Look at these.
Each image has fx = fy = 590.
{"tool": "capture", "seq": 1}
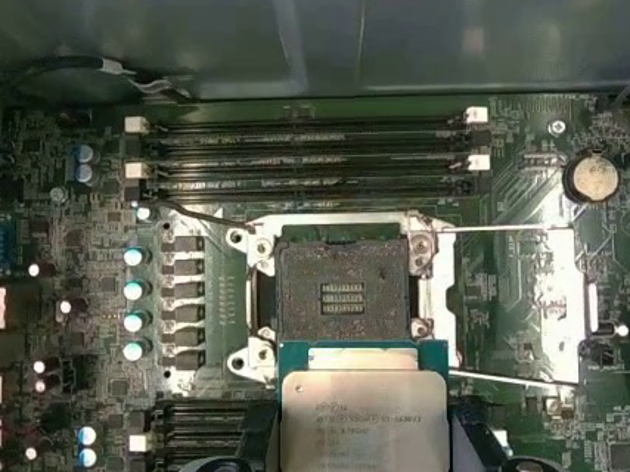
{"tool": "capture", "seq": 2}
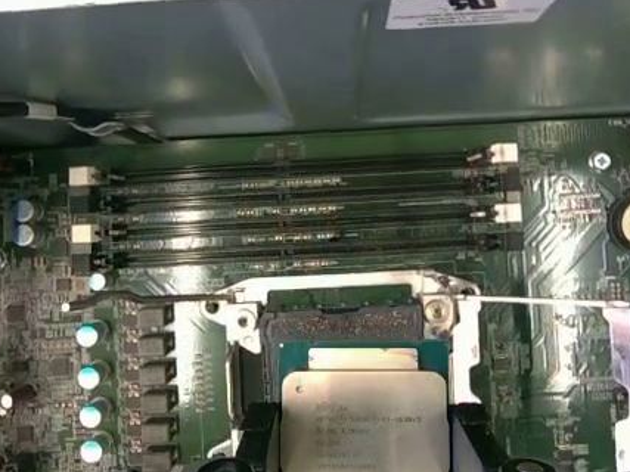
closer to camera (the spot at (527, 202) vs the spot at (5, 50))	The spot at (5, 50)
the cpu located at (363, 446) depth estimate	15.3 centimetres
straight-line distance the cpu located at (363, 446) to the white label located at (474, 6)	10.9 centimetres
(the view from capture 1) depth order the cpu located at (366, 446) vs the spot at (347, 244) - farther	The spot at (347, 244)
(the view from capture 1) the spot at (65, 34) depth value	19.2 centimetres
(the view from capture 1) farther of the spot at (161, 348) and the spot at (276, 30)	The spot at (161, 348)
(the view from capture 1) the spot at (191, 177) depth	26.5 centimetres
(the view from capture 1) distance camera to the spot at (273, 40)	19.8 centimetres
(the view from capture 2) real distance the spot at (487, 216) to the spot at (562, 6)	10.8 centimetres
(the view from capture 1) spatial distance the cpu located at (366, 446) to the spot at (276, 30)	12.9 centimetres
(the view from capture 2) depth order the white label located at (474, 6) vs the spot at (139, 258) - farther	The spot at (139, 258)
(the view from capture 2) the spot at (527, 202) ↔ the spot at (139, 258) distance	14.5 centimetres
